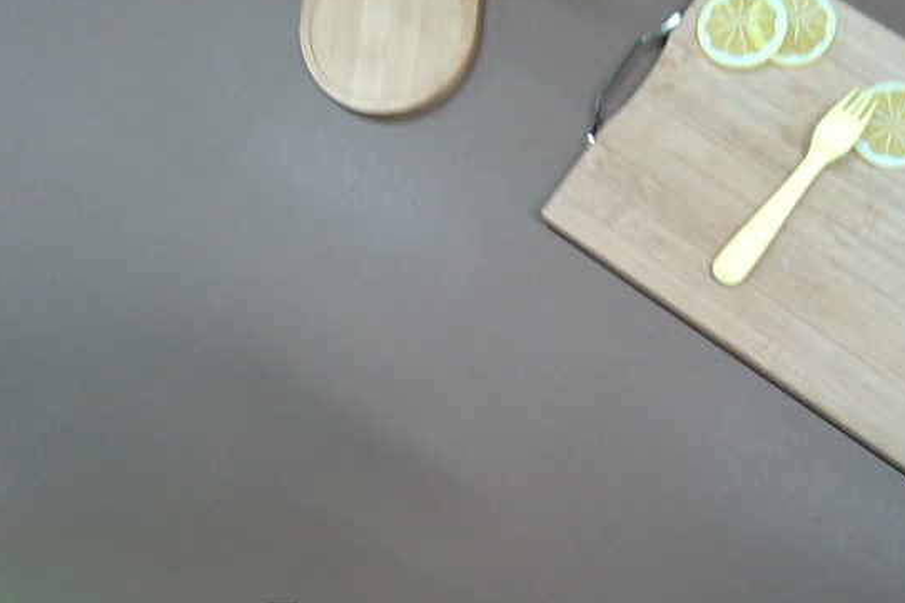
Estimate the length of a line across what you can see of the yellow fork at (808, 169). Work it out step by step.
Physical size ~ 16.0 cm
Edge pixels: (722, 283), (866, 93)
Size in the image = sqrt((866 - 722)**2 + (283 - 93)**2) = 238 px
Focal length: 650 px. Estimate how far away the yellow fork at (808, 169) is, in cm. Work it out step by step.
Distance = focal length * physical size / size in the image = 650 * 16.0 / 238 = 43.7 cm
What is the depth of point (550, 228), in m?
0.47
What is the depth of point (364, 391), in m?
0.48
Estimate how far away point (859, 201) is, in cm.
43.3
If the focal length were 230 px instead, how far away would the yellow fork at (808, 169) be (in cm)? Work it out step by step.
Distance = focal length * physical size / size in the image = 230 * 16.0 / 238 = 15.5 cm
